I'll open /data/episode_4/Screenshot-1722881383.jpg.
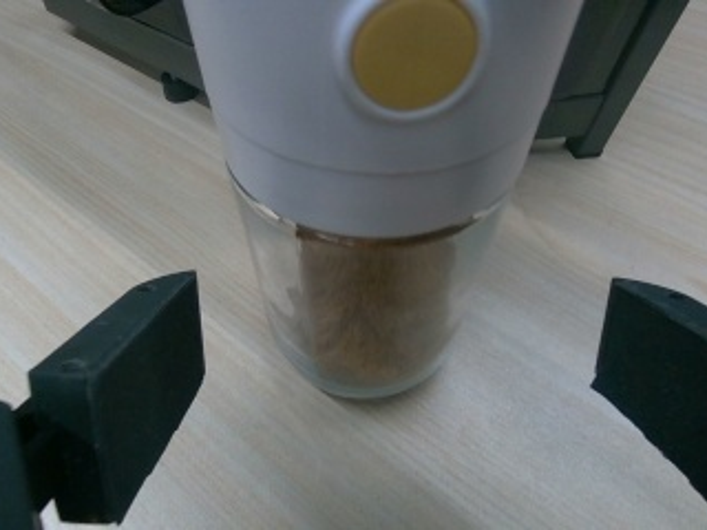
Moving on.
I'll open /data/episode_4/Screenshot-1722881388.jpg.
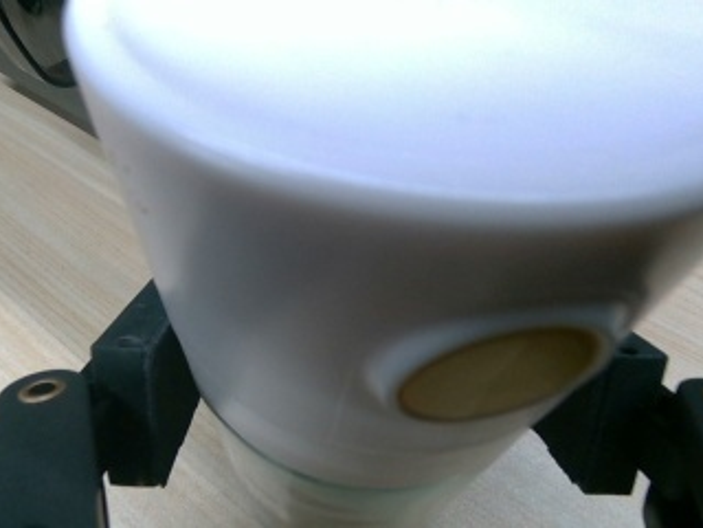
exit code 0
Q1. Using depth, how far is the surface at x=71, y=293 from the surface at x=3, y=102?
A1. ~5 inches

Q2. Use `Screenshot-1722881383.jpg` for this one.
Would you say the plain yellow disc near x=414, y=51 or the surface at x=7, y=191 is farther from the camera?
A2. the surface at x=7, y=191

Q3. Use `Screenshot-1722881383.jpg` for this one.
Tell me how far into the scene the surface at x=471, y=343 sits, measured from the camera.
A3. ~4 inches

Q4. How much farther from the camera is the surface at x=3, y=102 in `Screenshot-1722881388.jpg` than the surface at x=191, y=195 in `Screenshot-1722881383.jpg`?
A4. 3 inches

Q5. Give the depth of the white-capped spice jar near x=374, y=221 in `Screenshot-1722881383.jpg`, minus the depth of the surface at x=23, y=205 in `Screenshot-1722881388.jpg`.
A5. -4 inches

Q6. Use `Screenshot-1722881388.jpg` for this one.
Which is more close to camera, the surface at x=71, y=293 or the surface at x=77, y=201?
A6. the surface at x=71, y=293

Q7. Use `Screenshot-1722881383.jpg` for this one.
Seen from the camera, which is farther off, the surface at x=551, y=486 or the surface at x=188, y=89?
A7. the surface at x=188, y=89

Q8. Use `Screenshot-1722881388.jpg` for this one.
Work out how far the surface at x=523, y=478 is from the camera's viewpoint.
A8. ~5 inches

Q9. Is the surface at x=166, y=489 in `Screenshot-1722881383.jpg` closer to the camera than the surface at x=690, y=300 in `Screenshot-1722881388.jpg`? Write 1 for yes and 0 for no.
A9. 1

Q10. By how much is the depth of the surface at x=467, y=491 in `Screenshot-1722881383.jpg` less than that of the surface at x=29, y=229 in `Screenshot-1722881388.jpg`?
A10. 3 inches

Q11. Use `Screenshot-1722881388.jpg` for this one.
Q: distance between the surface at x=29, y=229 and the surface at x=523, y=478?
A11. ~7 inches

